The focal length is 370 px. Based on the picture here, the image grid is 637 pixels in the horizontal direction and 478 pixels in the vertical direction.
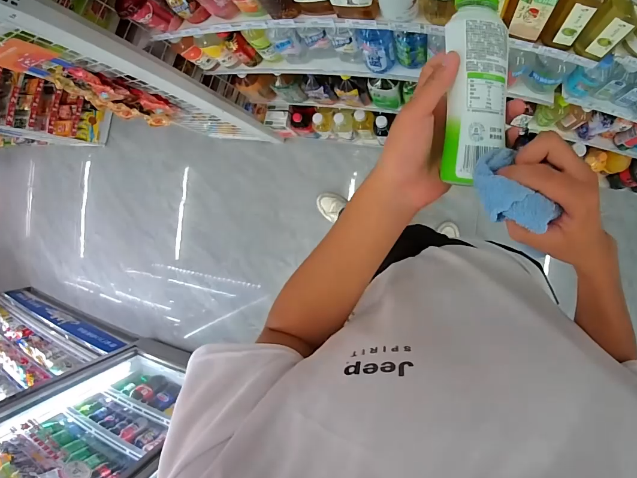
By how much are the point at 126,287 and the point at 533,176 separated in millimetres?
2205

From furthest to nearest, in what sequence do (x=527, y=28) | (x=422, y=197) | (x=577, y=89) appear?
(x=577, y=89), (x=527, y=28), (x=422, y=197)

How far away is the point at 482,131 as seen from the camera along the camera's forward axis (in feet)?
0.887

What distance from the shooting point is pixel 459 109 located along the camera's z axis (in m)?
0.277

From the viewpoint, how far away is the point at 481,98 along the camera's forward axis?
0.867 ft

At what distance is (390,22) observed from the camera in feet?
1.726

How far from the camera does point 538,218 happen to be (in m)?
0.227

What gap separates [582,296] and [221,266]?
1.670 m

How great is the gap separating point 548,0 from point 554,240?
1.140ft

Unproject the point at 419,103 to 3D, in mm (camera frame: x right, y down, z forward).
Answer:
(81, -115, 286)

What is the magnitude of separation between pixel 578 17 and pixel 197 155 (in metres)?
1.687

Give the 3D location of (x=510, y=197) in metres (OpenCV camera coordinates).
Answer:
(0.135, -0.031, 0.236)

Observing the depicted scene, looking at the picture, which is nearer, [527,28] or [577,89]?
[527,28]

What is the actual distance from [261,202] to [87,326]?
132.9cm

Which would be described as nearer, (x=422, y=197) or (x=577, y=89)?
(x=422, y=197)

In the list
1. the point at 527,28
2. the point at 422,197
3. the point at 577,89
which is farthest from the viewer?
the point at 577,89

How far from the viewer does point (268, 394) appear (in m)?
0.258

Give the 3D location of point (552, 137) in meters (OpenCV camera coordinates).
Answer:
(0.178, -0.081, 0.236)

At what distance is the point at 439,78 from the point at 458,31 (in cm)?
4.8

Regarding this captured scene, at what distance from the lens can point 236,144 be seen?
1626 mm

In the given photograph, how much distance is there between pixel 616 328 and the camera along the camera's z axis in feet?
0.997

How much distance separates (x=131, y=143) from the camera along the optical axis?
1.876 meters
